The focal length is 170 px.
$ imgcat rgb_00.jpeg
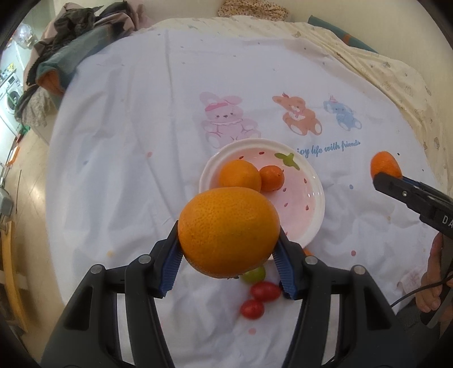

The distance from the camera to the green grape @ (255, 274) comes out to 198 millimetres.
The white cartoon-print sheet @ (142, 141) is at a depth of 280 millimetres.
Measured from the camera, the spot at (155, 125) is 299 millimetres away.
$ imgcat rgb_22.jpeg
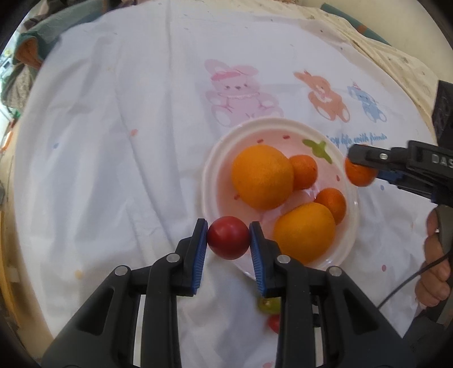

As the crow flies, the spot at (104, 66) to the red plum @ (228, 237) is 358 millimetres.
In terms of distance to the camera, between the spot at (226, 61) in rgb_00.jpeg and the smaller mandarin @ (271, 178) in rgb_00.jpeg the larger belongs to the spot at (226, 61) in rgb_00.jpeg.
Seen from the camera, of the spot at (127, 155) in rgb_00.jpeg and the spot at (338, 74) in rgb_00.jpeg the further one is the spot at (338, 74) in rgb_00.jpeg.
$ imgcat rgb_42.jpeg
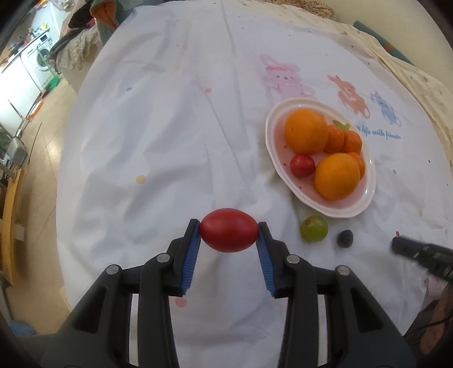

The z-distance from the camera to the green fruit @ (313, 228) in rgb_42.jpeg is 166 millimetres.
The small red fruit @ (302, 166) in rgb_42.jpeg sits 200 millimetres from the camera.
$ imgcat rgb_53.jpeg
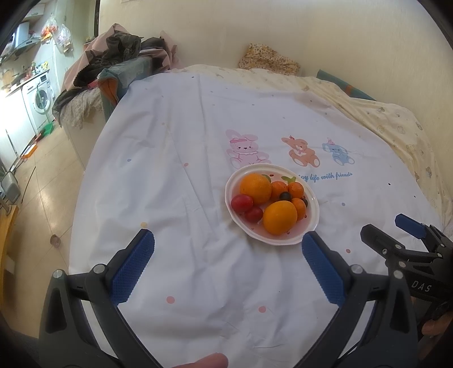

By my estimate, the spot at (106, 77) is 304 millimetres from the camera.
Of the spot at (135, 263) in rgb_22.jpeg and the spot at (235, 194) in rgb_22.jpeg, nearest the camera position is the spot at (135, 263) in rgb_22.jpeg.
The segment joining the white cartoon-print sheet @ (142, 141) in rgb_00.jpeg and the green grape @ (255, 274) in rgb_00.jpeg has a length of 280 millimetres.
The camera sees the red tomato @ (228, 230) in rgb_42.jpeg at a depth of 104 millimetres.
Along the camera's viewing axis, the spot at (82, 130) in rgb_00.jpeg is 251 millimetres out.
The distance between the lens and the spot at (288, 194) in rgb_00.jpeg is 281 millimetres.
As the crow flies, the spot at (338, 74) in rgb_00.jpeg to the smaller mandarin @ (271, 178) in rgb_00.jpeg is 629 millimetres.
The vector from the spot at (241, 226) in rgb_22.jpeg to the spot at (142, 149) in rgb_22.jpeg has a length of 141 millimetres.
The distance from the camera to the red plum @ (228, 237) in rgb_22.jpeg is 105 millimetres.
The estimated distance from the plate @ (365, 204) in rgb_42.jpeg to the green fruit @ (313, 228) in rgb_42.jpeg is 101 millimetres.
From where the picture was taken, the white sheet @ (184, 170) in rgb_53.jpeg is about 360 millimetres away.
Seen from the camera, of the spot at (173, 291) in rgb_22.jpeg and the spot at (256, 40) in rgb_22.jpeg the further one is the spot at (256, 40) in rgb_22.jpeg.
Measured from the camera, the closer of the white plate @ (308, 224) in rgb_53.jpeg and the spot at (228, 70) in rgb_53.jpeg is the white plate @ (308, 224) in rgb_53.jpeg.
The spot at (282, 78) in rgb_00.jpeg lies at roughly 424 millimetres from the camera.
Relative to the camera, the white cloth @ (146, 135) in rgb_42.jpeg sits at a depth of 189 millimetres.
